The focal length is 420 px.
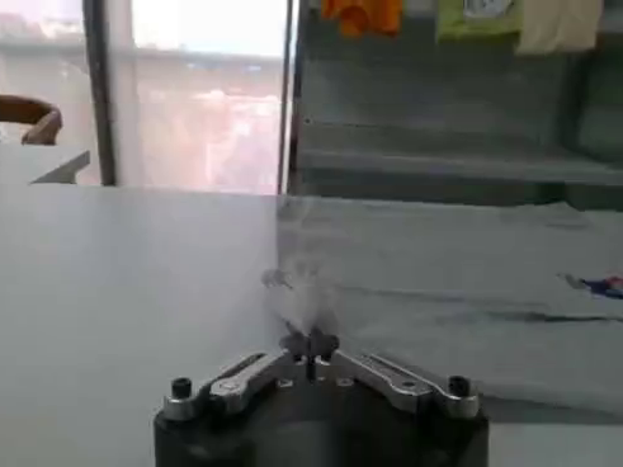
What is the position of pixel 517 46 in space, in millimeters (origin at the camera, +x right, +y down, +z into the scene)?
(476, -435, 1010)

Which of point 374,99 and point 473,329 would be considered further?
point 374,99

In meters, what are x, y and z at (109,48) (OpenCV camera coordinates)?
(-0.744, -0.681, 1.492)

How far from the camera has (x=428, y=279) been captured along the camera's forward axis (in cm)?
35.1

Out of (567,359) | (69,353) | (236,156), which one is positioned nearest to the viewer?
(69,353)

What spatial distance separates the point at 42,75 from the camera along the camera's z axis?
4.995ft

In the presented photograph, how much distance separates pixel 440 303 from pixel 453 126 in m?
1.277

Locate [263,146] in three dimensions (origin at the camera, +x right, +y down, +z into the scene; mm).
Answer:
(-190, -336, 1619)

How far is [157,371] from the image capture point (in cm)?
23.3

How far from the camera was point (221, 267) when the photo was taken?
355mm

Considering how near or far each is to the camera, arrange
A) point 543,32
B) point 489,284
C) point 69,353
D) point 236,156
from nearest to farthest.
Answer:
1. point 69,353
2. point 489,284
3. point 543,32
4. point 236,156

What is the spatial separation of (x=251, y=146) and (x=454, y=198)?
2.547 ft

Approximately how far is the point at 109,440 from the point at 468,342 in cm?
21.7

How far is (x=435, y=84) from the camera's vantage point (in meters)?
1.396

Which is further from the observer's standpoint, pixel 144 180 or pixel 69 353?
pixel 144 180

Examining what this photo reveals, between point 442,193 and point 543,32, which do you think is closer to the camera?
point 543,32

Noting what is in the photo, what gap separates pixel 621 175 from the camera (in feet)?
3.844

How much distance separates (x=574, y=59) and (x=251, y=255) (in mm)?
1462

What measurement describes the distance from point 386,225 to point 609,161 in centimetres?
115.0

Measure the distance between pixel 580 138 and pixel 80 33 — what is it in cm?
176.7

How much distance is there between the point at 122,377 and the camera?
0.226m

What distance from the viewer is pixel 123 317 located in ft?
0.903

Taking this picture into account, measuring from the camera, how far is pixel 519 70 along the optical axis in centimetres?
140.2
